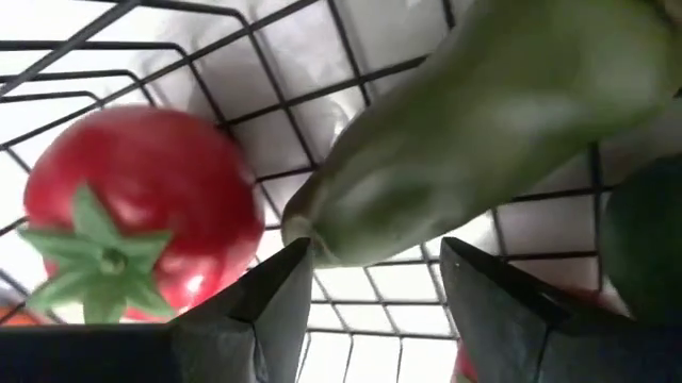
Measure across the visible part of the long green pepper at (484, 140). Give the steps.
Actual size: about 4.6 cm
Endpoints: (433, 53), (516, 194)
Size in pixels = sqrt((516 - 433)^2 + (194 - 53)^2) = 164 px
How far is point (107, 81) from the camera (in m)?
0.158
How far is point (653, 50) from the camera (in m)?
0.074
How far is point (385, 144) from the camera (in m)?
0.098
